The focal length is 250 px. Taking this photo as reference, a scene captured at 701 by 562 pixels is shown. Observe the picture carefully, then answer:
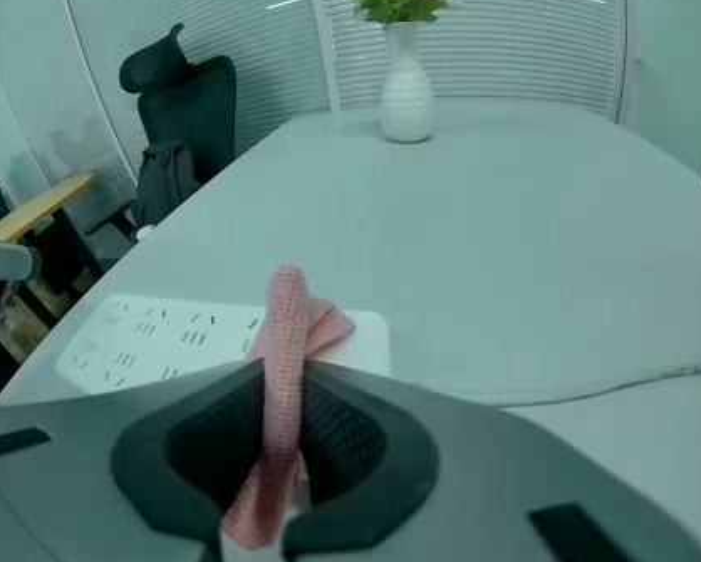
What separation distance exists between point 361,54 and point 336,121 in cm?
28.3

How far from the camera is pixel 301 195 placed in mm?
315

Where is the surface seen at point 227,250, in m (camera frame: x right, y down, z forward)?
(-0.128, -0.030, 0.242)

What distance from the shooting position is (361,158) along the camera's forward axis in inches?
15.42

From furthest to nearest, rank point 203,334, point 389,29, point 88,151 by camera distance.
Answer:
1. point 88,151
2. point 389,29
3. point 203,334

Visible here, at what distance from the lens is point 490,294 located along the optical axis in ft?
0.607

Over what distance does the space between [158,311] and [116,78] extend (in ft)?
4.409

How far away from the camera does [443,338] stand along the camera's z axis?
0.540 feet

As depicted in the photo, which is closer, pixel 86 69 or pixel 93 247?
pixel 86 69

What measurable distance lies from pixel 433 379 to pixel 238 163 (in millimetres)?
515

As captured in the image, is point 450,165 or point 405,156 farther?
point 405,156

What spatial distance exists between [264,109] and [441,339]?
0.971 m

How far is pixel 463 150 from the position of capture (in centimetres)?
38.2

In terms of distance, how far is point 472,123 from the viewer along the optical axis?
498 mm

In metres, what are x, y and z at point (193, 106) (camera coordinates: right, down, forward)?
(-0.520, -0.600, 0.625)

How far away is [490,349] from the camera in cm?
15.6

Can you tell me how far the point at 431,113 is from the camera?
0.394m
